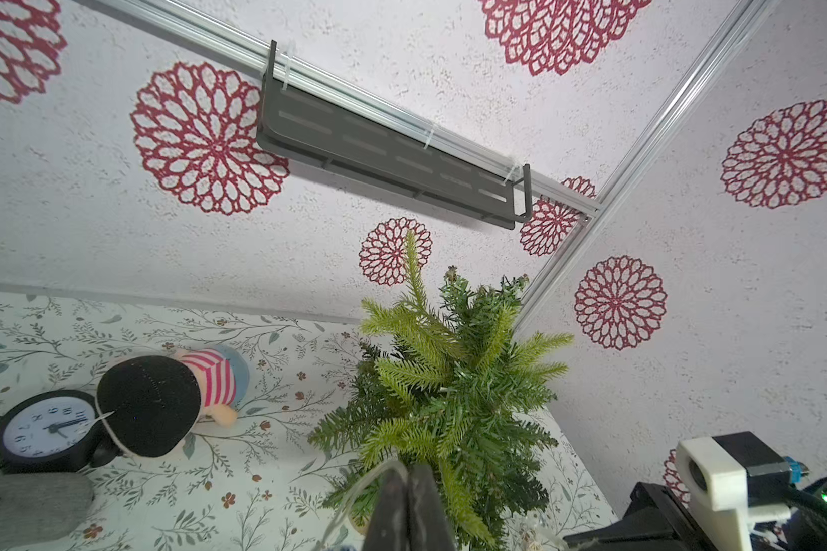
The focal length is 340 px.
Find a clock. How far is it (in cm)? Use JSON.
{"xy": [49, 433], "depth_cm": 37.1}
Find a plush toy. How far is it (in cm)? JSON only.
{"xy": [156, 391], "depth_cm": 39.8}
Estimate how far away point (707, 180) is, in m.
0.686
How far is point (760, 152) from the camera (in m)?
0.619
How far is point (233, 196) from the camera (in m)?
0.572
